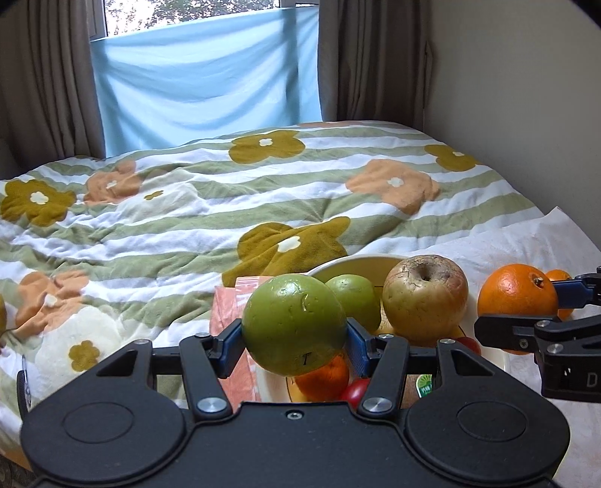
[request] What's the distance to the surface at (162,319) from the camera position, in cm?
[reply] ~46 centimeters
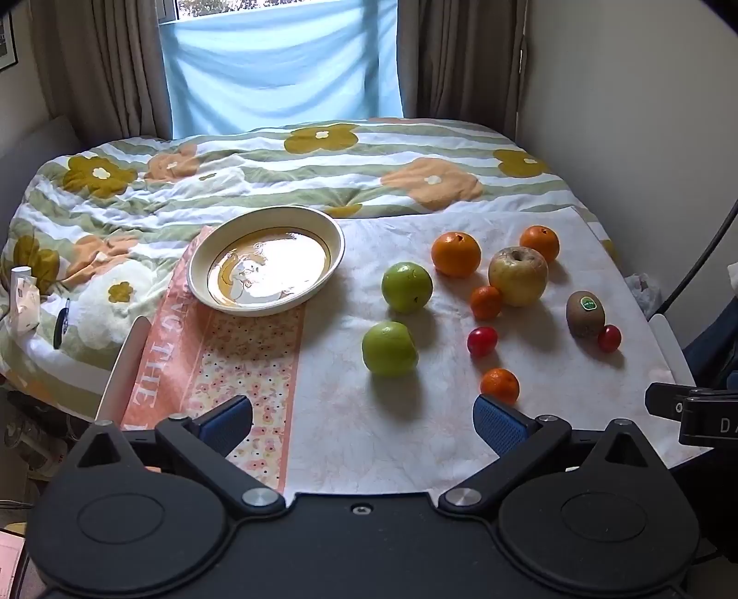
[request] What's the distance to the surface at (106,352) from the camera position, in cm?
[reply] ~59 centimeters
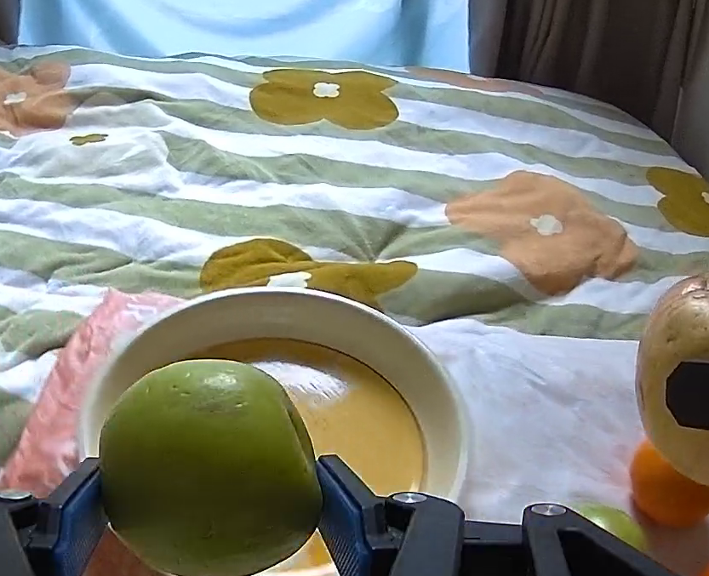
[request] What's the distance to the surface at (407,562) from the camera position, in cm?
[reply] ~8 centimeters
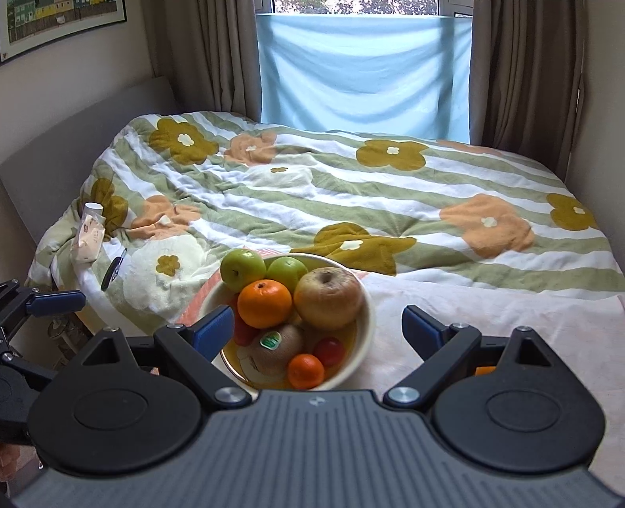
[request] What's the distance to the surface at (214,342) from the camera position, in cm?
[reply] ~11 centimeters
